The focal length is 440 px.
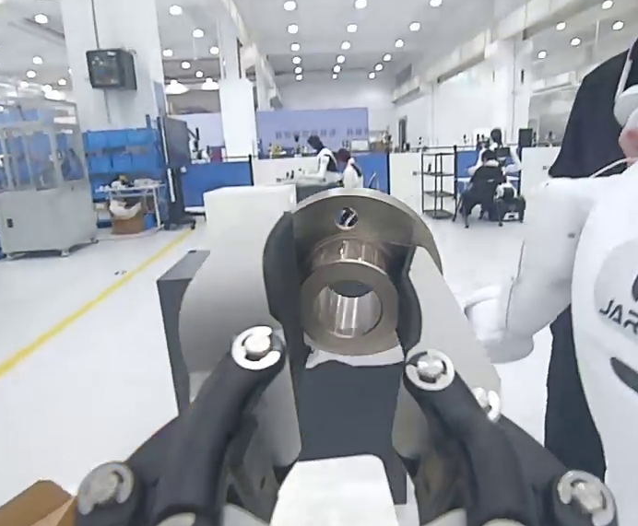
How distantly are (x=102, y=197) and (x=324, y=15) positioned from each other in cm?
477.3

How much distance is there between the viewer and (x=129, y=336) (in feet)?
10.709

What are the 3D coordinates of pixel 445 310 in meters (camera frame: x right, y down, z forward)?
(0.031, 0.012, 0.106)

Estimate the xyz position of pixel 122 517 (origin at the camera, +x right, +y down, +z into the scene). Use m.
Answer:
(-0.031, 0.040, 0.070)

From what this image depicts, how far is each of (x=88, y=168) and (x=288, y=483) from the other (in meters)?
6.534

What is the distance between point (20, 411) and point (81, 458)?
25.65 inches

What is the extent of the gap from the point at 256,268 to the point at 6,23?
896.1 centimetres

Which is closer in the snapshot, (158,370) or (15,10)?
(158,370)

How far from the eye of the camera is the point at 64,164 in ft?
19.461

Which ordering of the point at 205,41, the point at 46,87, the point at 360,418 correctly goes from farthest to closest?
the point at 205,41, the point at 46,87, the point at 360,418

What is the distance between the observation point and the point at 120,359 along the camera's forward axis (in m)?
2.917

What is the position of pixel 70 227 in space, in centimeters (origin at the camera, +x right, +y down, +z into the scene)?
(-332.5, -46.9, 597.7)

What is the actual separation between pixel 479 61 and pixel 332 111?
2800 mm

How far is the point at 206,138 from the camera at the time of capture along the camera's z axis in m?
7.721

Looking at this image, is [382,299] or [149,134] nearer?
[382,299]

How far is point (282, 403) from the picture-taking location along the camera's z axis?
9.3cm

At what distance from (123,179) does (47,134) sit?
116.1 cm

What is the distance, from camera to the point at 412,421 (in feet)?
0.296

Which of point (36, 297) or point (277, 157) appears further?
point (277, 157)

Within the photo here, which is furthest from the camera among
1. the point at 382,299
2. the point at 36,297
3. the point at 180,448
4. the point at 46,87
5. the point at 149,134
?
the point at 46,87

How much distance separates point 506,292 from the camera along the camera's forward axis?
2.147 ft

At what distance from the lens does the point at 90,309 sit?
3.870 m

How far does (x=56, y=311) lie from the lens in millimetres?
3864
